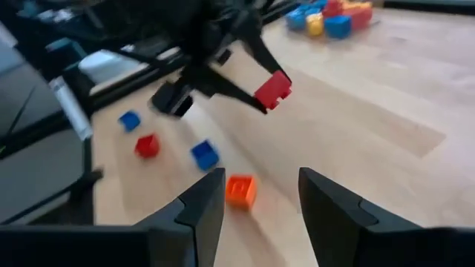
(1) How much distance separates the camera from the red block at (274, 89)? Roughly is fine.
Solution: Somewhere near 0.24 m.
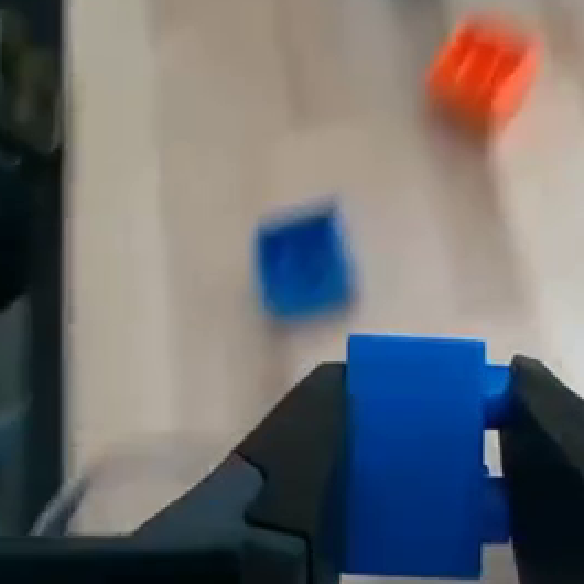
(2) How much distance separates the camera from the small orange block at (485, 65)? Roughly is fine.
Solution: Somewhere near 0.28 m.
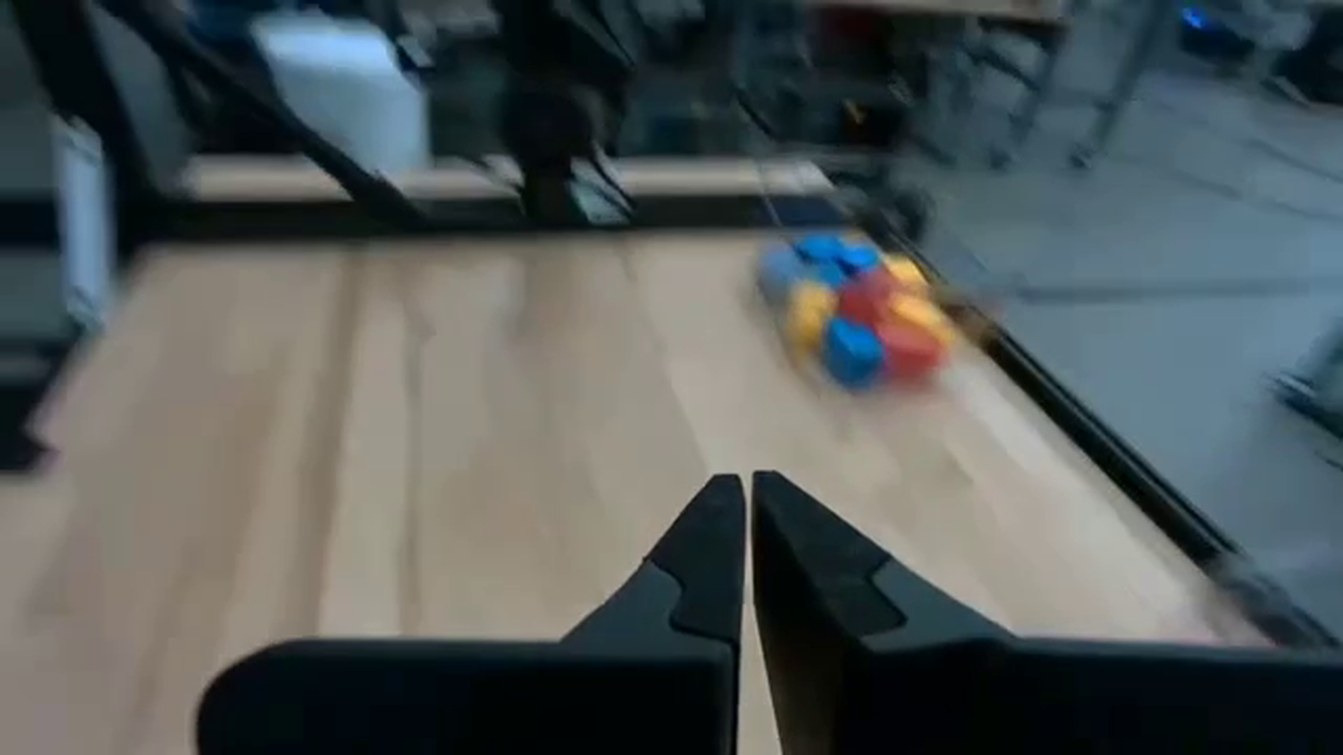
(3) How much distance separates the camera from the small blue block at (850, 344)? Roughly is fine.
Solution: Somewhere near 0.55 m.
